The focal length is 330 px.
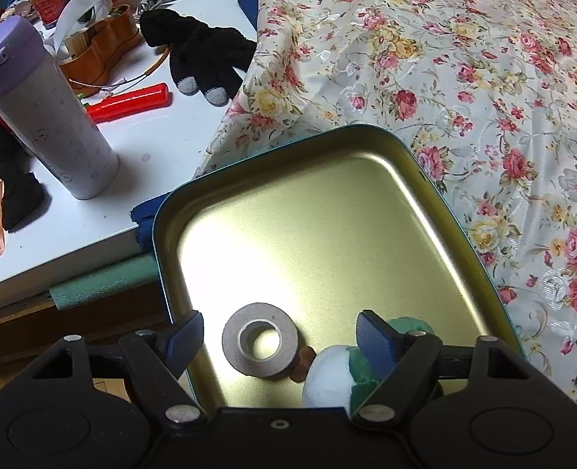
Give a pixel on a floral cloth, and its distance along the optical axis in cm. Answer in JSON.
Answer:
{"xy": [477, 62], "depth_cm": 22.4}

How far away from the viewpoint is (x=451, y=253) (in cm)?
21.8

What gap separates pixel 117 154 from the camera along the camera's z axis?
293mm

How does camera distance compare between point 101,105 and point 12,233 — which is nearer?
point 12,233

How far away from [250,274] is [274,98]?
132 millimetres

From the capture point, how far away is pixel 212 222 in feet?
0.811

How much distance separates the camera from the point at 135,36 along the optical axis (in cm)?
36.6

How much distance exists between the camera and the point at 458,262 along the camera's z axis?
21.4 centimetres

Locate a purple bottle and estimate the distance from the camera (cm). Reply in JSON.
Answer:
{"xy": [44, 115], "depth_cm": 18.1}

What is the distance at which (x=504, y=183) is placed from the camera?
0.191m

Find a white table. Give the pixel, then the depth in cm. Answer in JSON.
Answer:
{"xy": [71, 226], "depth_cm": 26.3}

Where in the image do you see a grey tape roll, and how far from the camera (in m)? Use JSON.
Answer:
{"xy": [261, 345], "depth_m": 0.205}

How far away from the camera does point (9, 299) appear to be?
27.3 cm

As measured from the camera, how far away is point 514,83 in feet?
0.688

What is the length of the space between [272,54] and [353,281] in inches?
7.41

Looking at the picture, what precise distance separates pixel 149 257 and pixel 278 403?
0.184 meters

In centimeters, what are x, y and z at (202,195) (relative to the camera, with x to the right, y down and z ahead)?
(-6.5, -3.0, 24.4)

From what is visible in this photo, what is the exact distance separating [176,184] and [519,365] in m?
0.274

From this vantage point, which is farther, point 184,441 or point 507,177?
point 507,177

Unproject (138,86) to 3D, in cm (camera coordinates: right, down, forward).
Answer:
(-17.7, -17.7, 33.7)

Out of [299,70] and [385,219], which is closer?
[385,219]
